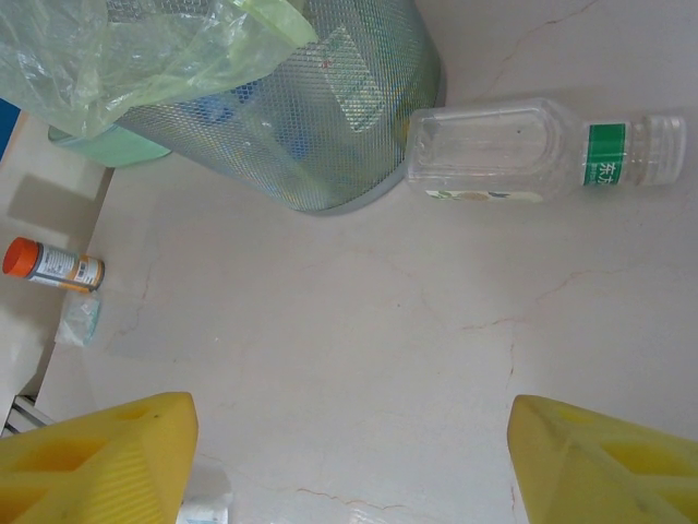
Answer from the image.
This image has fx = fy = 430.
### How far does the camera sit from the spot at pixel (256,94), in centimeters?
25.0 cm

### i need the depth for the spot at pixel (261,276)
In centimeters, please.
44.3 cm

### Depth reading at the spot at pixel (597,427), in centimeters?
7.5 cm

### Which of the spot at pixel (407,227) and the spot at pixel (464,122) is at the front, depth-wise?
the spot at pixel (464,122)

